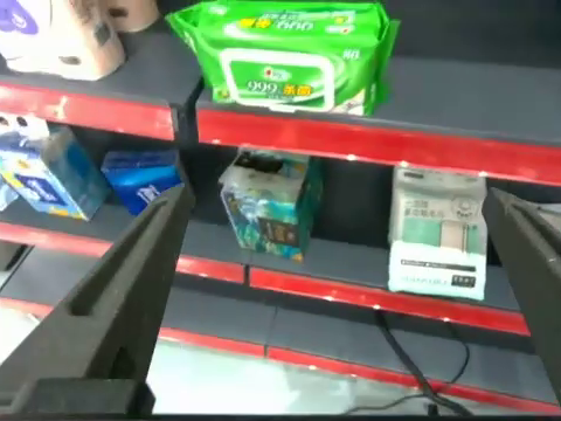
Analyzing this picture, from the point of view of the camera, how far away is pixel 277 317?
1.028 metres

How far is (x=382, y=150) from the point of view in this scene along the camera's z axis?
0.417m

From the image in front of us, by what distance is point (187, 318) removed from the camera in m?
1.049

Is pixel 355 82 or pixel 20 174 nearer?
pixel 355 82

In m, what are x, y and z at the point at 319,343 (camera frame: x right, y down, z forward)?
(0.103, 0.344, 0.986)

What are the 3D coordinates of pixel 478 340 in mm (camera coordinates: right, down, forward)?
(525, 345, 972)

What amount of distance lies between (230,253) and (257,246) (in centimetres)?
6.1

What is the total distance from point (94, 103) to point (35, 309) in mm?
946

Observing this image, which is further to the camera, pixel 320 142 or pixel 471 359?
pixel 471 359

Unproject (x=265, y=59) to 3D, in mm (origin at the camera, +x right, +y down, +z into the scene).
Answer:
(-13, -144, 370)

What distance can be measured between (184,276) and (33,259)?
511 millimetres

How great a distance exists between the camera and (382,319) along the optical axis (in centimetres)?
101.4

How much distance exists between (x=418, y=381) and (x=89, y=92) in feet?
3.114

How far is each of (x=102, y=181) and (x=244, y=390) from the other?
68.9 centimetres

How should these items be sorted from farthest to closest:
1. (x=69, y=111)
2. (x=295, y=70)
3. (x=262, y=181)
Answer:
(x=262, y=181) → (x=69, y=111) → (x=295, y=70)

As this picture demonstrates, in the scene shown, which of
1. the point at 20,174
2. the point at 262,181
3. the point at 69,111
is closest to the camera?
the point at 69,111

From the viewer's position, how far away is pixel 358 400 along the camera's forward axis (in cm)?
104.9

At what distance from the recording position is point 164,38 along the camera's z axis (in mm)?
540

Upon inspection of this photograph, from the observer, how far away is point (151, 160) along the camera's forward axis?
74.5 centimetres

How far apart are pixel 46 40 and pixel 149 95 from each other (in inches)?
4.84

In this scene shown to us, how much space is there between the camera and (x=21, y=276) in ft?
4.001

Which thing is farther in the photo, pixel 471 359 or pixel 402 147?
pixel 471 359

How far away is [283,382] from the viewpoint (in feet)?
3.609
